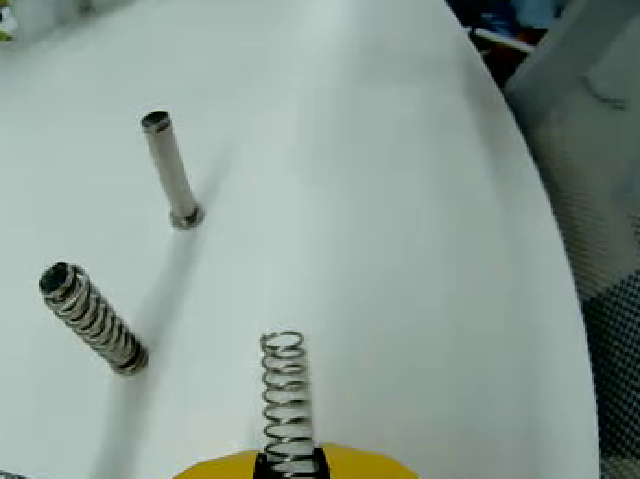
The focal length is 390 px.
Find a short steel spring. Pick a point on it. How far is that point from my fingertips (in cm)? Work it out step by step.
Where the fingertips would meet: at (293, 453), depth ≈ 11.6 cm
Short steel spring: at (290, 446), depth ≈ 12.4 cm
Ahead = object depth - fingertip depth = 12.4 - 11.6 = 0.8 cm
Right of the fingertips ≈ -0.1 cm
Down from the fingertips ≈ 0.2 cm
Straight-line distance = sqrt(ahead^2 + right^2 + down^2) = sqrt(0.8^2 + (-0.1)^2 + 0.2^2) = 0.8 cm
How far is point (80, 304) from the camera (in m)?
0.104
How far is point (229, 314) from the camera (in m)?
0.155
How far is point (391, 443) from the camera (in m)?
0.123
